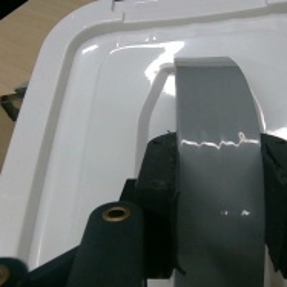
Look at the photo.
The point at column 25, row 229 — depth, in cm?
around 12.5 cm

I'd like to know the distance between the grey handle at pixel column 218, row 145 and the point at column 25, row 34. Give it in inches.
around 22.2 in

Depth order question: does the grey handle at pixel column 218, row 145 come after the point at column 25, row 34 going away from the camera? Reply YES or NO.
NO

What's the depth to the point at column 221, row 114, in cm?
around 9.2 cm

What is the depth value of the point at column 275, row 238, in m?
around 0.075 m

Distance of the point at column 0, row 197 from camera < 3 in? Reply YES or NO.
NO

